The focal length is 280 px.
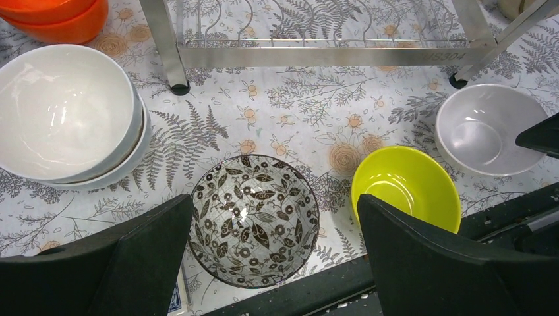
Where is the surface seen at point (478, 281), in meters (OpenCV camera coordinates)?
(0.043, 0.026, 0.060)

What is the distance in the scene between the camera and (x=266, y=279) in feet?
0.772

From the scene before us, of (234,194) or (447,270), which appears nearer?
(447,270)

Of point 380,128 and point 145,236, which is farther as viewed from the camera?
point 380,128

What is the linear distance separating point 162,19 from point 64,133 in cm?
13.0

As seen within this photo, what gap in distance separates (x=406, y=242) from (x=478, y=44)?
36.7cm

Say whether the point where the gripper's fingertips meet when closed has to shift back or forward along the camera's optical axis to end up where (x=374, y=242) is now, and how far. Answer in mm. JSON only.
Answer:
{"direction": "back", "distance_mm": 25}

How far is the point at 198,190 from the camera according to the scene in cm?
25.1

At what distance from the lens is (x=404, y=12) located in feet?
1.438

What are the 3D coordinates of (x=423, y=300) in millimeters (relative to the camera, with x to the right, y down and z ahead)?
(42, 41, 83)

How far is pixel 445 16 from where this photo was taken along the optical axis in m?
0.446

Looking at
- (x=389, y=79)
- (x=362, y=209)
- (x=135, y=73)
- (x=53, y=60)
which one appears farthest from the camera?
(x=389, y=79)

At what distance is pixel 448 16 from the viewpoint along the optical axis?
17.58 inches

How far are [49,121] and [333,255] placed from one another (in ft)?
0.958

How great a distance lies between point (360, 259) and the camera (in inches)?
12.02

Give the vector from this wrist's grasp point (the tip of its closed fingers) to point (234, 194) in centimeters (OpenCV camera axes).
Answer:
(-4.6, 1.6, 14.3)

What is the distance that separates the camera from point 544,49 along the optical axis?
1.465 ft

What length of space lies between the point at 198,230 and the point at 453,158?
27.5 centimetres

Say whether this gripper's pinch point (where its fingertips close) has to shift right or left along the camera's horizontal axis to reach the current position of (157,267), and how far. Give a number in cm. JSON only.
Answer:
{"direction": "left", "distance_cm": 4.4}

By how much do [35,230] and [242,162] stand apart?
215 mm

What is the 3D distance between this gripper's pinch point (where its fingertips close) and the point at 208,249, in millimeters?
135

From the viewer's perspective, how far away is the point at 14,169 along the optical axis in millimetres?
211

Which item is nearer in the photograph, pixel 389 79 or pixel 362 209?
pixel 362 209

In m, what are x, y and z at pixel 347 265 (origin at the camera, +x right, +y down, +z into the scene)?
(0.071, 0.112, 0.301)

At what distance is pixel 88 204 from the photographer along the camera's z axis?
0.944ft

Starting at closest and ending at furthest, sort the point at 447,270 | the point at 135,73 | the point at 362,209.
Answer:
the point at 447,270, the point at 362,209, the point at 135,73

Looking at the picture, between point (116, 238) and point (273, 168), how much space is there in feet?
0.640
